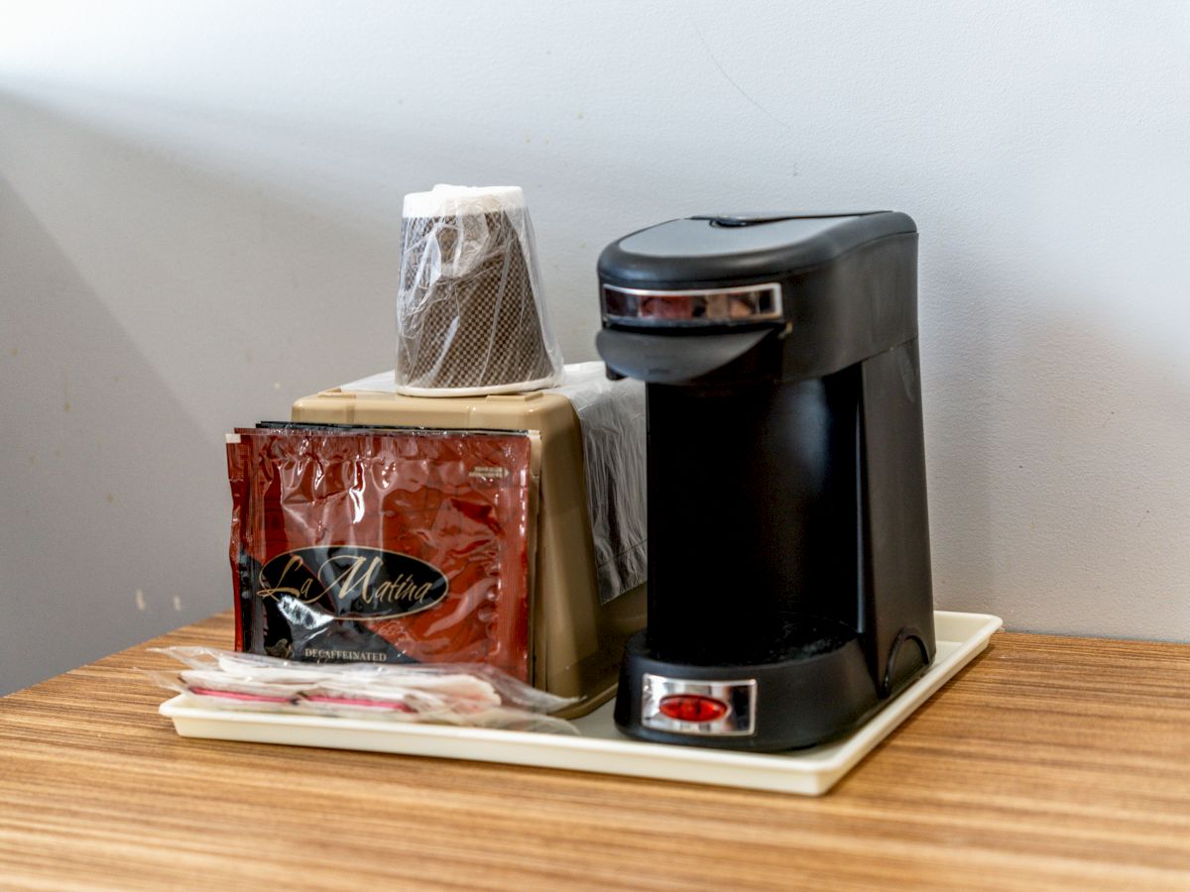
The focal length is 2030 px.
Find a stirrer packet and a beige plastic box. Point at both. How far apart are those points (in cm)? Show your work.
Stirrer packet: pixel (364, 690), depth ≈ 91.8 cm
Beige plastic box: pixel (558, 530), depth ≈ 94.1 cm
Difference across the image ≈ 11.2 cm
Depth difference = 94.1 - 91.8 = 2.3 cm
Total distance = sqrt(difference across the image^2 + depth difference^2) = sqrt(11.2^2 + 2.3^2) = 11.4 cm
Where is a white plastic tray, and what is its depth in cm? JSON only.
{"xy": [601, 735], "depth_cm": 92.6}
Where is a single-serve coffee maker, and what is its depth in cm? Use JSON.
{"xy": [773, 474], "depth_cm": 94.0}
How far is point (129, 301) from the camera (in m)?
1.244
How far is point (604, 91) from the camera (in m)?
1.089
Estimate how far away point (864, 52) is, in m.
1.027
